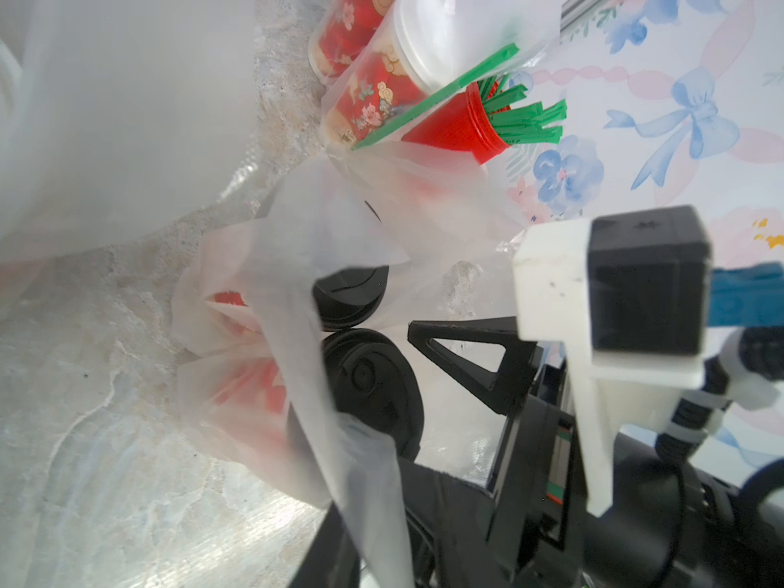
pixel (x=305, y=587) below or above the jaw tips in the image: below
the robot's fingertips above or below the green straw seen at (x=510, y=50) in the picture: below
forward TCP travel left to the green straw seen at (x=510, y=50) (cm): 27.7
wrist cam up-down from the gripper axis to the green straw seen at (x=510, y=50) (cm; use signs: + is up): 13.9
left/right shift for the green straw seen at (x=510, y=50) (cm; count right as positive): 9.1
